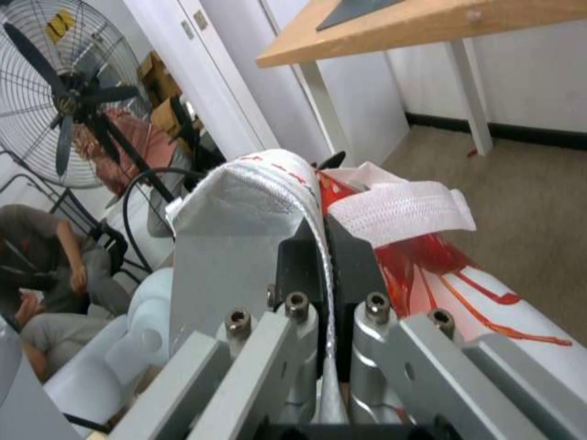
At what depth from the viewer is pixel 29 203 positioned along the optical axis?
8.383 ft

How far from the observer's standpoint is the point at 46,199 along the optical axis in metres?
2.59

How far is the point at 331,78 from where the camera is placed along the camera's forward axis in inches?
51.62

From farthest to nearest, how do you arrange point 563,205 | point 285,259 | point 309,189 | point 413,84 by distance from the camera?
point 413,84 > point 563,205 > point 309,189 > point 285,259

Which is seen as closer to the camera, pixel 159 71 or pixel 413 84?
pixel 413 84

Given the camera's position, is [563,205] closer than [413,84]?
Yes

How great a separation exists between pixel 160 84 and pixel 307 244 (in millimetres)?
4259

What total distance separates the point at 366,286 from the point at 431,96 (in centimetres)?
143.7

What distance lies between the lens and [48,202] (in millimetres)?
2602

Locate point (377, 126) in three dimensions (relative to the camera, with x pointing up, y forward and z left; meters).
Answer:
(0.354, 1.458, -0.412)

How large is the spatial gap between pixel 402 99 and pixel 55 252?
207.1cm

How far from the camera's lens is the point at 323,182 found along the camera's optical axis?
0.19m

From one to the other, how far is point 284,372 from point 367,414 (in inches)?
1.32

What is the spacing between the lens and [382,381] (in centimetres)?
8.9

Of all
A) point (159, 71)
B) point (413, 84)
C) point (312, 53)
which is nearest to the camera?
point (312, 53)

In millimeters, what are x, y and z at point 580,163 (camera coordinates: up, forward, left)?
(133, 886, -866)

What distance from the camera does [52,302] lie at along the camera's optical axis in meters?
1.72

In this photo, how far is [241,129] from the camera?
44.22 inches

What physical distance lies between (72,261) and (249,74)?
50.96 inches

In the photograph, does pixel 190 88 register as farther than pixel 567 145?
Yes

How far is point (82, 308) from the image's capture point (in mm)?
1773

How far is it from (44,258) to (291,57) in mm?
1892

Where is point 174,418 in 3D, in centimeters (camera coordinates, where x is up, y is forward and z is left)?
(-3.2, 6.4, 2.6)
